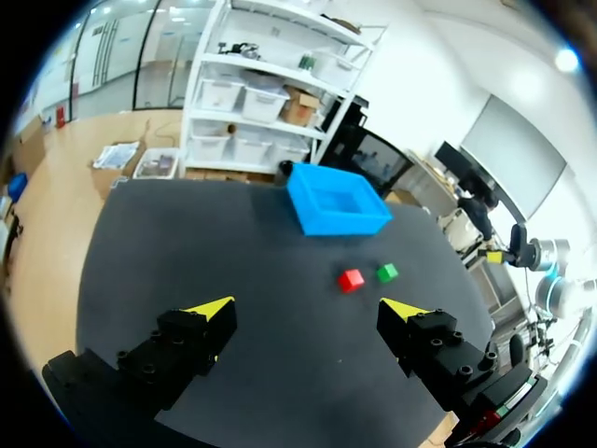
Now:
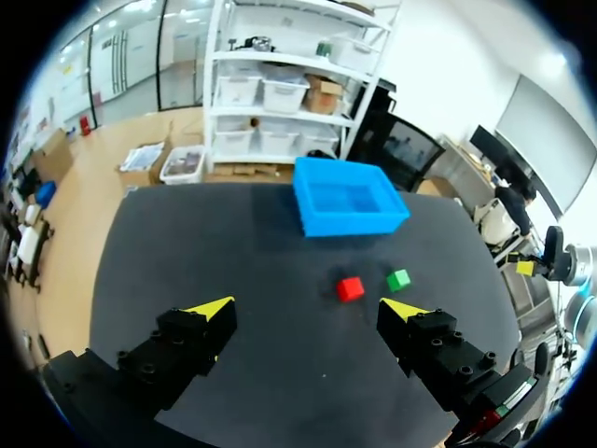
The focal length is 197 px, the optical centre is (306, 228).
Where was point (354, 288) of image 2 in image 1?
[353, 280]
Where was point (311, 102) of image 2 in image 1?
[287, 113]
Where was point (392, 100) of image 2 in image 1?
[363, 115]
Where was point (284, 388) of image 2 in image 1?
[306, 379]
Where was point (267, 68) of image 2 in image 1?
[249, 76]
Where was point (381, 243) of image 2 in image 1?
[368, 242]
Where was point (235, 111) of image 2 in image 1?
[214, 116]
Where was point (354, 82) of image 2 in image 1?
[328, 96]
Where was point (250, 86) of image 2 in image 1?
[232, 92]
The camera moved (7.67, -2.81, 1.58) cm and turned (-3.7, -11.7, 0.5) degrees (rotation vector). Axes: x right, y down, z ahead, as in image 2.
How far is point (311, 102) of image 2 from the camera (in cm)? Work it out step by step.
Match in image 1: (287, 113)
Lens distortion: too large to triangulate
Depth ≈ 120.3 cm
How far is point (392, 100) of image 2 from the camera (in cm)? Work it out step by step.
Match in image 1: (363, 115)
Lens distortion: too large to triangulate
Depth ≈ 139.9 cm
